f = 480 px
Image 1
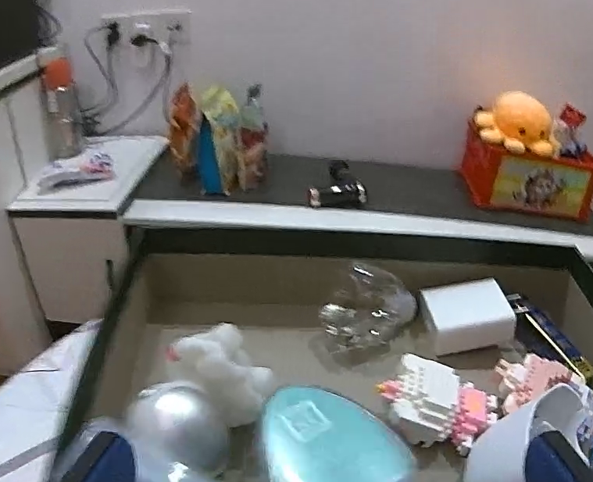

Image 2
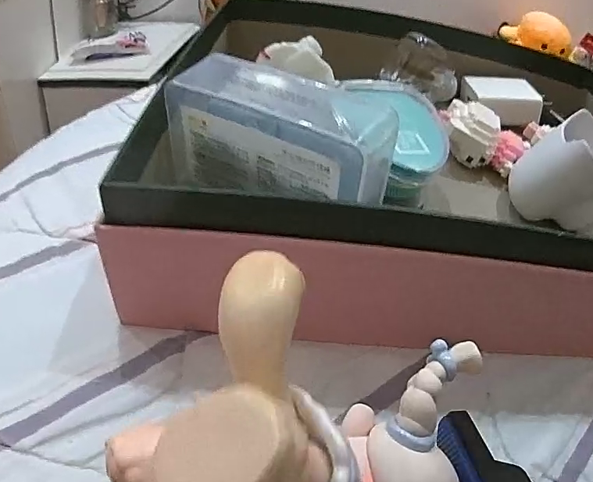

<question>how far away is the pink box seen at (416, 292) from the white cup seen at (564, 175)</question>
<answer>115 mm</answer>
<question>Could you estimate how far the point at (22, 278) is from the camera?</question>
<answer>174 mm</answer>
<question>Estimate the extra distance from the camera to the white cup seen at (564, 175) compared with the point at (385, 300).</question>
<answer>50 mm</answer>
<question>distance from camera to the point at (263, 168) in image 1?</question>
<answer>1148 mm</answer>
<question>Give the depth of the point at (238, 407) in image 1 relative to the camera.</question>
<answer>194 mm</answer>
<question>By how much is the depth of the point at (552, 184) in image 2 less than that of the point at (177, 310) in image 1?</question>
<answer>81 mm</answer>
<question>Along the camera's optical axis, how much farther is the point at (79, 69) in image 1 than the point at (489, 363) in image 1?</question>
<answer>909 mm</answer>
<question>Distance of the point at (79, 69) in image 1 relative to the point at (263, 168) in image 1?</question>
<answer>605 mm</answer>
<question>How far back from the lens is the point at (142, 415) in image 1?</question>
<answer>178 mm</answer>
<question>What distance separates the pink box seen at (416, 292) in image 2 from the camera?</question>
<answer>150 mm</answer>
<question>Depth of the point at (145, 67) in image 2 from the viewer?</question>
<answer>1019 mm</answer>
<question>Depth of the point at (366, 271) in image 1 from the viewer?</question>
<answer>260 mm</answer>
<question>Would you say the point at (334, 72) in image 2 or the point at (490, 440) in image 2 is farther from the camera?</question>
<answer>the point at (334, 72) in image 2</answer>
